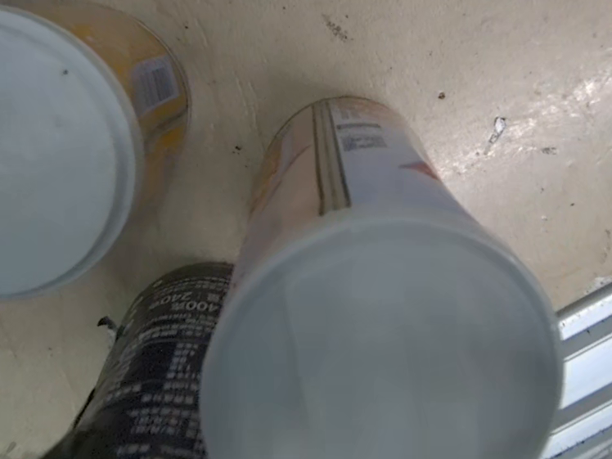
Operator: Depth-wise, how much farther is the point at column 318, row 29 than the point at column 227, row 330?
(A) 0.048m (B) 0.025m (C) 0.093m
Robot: (C)
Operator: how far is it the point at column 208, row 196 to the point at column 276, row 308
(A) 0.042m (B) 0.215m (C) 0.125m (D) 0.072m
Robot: (C)
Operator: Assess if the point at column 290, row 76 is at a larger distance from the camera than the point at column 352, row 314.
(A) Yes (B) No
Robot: (A)
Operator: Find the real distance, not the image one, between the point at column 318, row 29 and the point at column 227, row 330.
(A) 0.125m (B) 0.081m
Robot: (A)
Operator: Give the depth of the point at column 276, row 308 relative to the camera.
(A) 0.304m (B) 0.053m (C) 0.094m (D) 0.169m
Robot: (C)
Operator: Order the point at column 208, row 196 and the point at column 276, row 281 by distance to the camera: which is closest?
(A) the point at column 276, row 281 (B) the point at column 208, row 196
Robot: (A)
